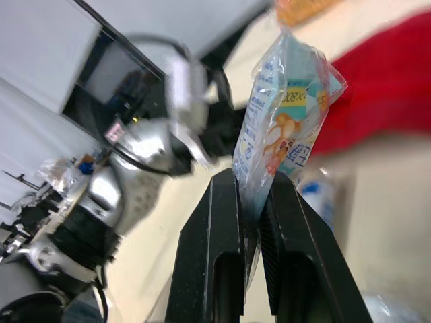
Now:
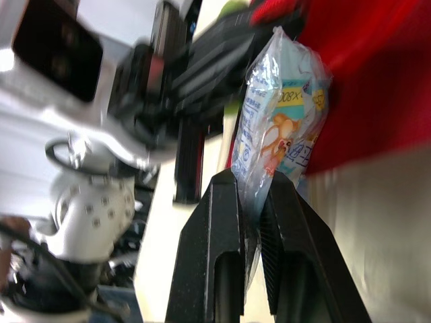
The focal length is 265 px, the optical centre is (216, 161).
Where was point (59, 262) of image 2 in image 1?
[98, 224]
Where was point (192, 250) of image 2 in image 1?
on the gripper
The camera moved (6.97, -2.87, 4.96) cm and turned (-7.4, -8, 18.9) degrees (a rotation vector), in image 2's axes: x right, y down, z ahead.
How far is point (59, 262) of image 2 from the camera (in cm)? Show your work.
Same point in image 1: (98, 224)
Lens distortion: small
Without the rotation = (98, 224) rotated by (7.4, 8, -18.9) degrees = (161, 214)
Shift in x = 161 - 59 = 102 px
Pixels from centre = 161 - 216 = -55 px
Depth = (focal length * move right - pixels from centre * move ahead) / shift = (265 * 6.97 - (-55) * 4.96) / 102 = (1847.05 - (-272.8)) / 102 = 2119.85 / 102 = 20.8 cm
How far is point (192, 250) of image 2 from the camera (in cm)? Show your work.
Same point in image 1: it moves with the camera, so can't triangulate
Depth ≈ 6.1 cm
